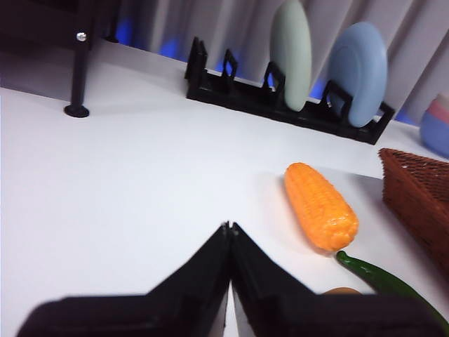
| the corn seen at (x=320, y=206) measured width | 2.1 in |
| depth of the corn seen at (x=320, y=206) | 12.3 in |
